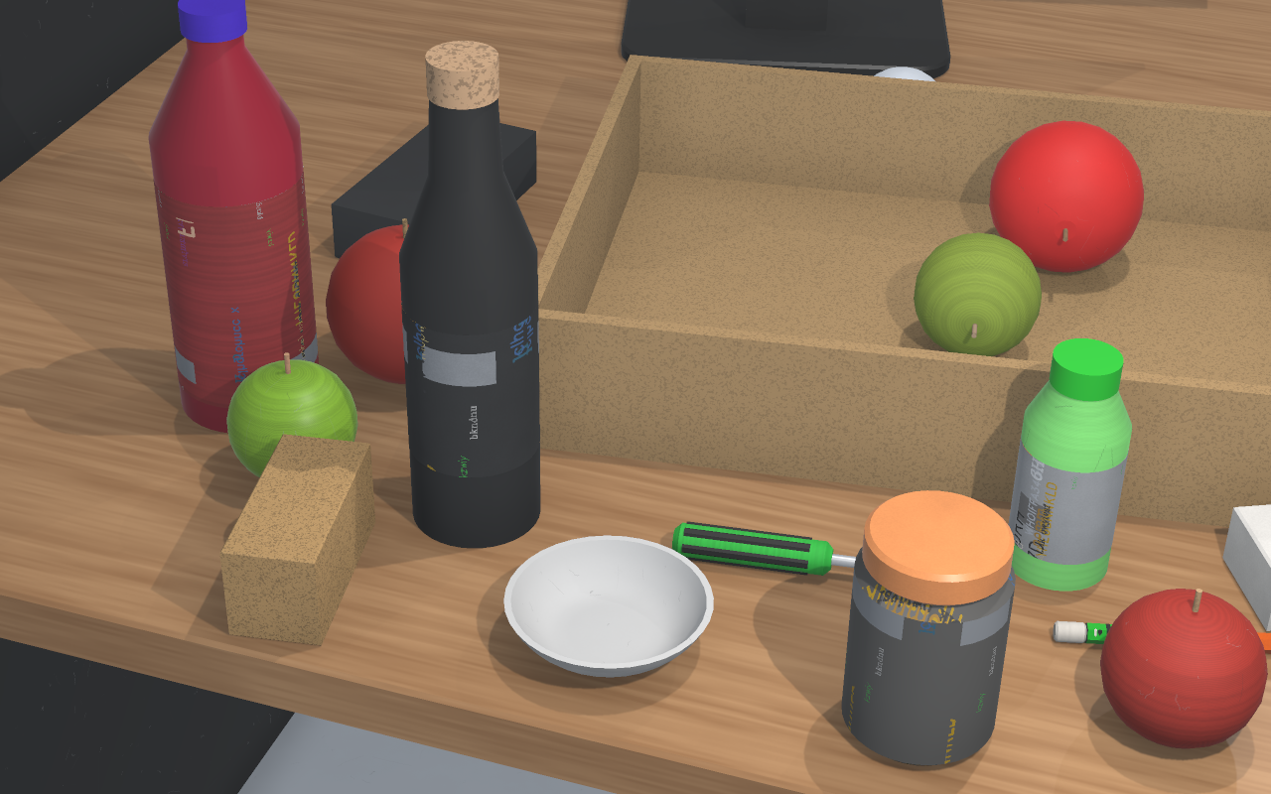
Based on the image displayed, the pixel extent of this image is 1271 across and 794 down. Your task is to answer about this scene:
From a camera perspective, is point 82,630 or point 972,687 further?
point 82,630

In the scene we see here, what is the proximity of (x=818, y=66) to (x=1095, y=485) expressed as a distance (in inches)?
21.40

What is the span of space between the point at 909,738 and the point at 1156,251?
18.25 inches

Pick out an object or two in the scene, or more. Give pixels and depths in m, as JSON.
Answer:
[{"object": "jar", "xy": [928, 627], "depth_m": 0.806}, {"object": "screwdriver", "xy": [757, 549], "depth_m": 0.949}]

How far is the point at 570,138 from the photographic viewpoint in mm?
1316

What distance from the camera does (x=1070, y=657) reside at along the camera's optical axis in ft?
2.99

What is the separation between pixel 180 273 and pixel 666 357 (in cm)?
23.4

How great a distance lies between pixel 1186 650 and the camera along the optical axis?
2.723 feet

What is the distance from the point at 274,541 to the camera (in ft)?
2.94

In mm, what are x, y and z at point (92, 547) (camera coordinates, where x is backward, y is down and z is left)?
(-964, 69, 247)

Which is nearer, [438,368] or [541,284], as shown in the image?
[438,368]

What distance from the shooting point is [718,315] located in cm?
113.7

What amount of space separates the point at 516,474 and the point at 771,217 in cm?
33.4

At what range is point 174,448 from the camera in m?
1.03

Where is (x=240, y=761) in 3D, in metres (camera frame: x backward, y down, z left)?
(-1.753, 0.303, 0.327)

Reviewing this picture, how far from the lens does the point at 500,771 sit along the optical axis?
178.7 cm

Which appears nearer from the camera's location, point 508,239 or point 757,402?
point 508,239

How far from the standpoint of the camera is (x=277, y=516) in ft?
2.98
